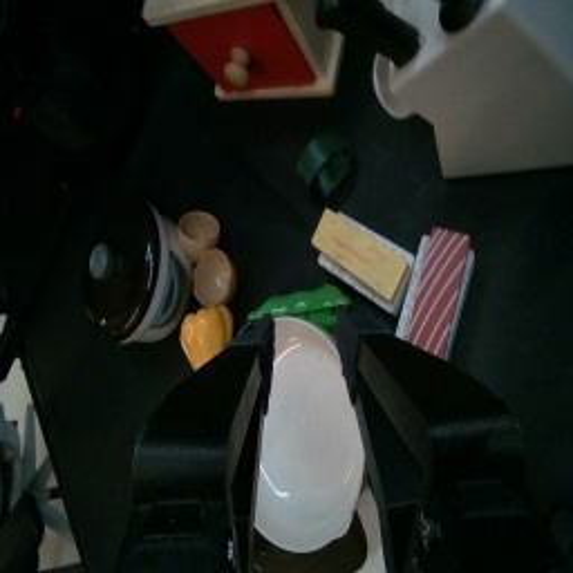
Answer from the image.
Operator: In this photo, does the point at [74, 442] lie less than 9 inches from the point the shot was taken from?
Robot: no
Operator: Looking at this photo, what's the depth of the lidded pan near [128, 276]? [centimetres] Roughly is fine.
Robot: About 36 centimetres.
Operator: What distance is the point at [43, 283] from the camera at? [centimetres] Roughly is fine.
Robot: That's 58 centimetres.
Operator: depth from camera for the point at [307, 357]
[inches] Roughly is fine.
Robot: The camera is 11 inches from the point at [307, 357].
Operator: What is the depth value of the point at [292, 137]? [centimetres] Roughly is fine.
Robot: The point at [292, 137] sits about 38 centimetres away.
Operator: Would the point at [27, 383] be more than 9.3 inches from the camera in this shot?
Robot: yes
